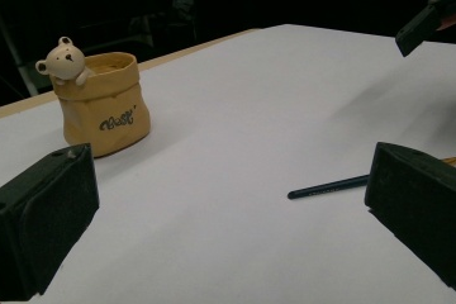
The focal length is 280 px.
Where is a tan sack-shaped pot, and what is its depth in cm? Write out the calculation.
Location: (101, 105)
Edge pixels: (80, 50), (120, 148)
Size in pixels = sqrt((120 - 80)^2 + (148 - 50)^2) = 106 px
True size: about 9.3 cm
Distance = focal length * true size / size in pixels = 280 * 9.3 / 106 = 24.6 cm
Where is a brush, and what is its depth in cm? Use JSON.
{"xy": [331, 185], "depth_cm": 21.0}
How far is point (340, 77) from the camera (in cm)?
38.3
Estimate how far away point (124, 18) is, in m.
1.083
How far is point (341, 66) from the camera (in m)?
0.417
